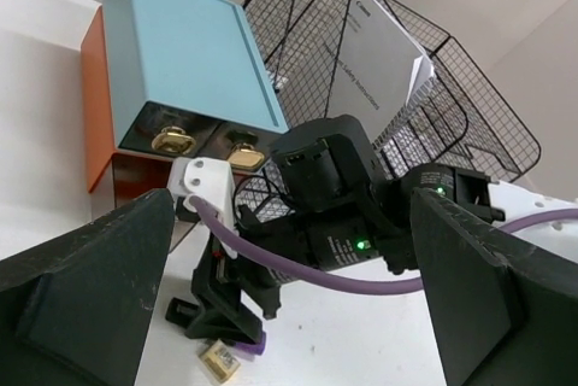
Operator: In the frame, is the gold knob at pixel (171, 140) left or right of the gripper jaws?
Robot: Left
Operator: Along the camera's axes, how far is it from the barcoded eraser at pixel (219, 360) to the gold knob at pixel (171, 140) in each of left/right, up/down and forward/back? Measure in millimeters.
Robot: 44 mm to the left, 203 mm up, 1 mm back
